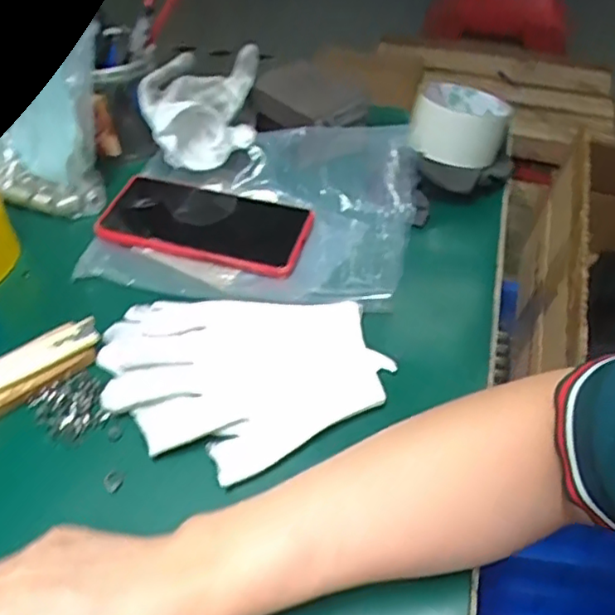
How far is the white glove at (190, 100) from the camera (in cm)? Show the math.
Edge pixels: (193, 53), (193, 171)
Real size ≈ 10.6 cm
Size in the image = 171 - 53 = 118 px
Focal length ≈ 610 px
Distance = focal length · real size / size in the image = 610 · 10.6 / 118 = 54.8 cm
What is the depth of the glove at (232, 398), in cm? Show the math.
Edge pixels: (97, 364), (396, 364)
Real size ≈ 19.0 cm
Size in the image = 396 - 97 = 299 px
Distance = focal length · real size / size in the image = 610 · 19.0 / 299 = 38.8 cm
